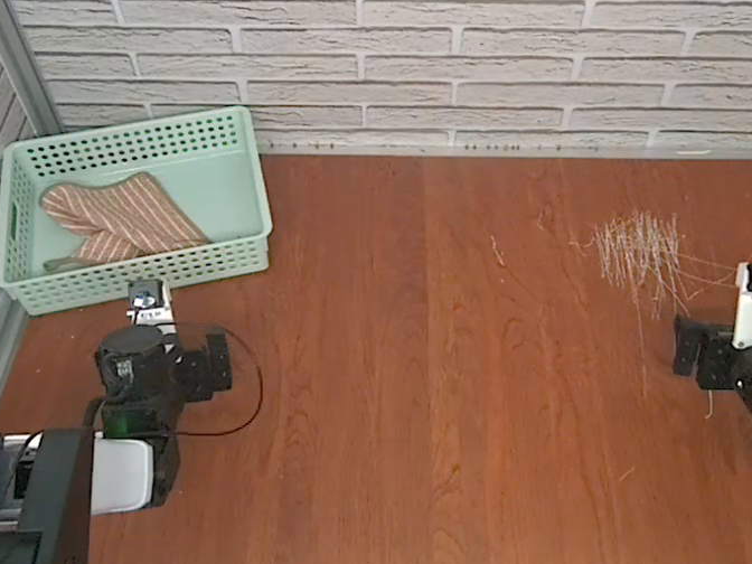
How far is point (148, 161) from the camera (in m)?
1.21
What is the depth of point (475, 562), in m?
0.86
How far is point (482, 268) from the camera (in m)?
1.09
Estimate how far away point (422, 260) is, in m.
1.10
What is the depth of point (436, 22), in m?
1.10
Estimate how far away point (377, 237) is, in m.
1.13
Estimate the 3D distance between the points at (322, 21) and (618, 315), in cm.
55.4
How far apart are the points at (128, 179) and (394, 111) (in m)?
0.40
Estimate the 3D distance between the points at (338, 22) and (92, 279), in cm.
46.3
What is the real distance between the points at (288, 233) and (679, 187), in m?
0.58
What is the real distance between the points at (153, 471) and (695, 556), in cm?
56.8
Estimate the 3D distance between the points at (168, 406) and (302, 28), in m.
0.55
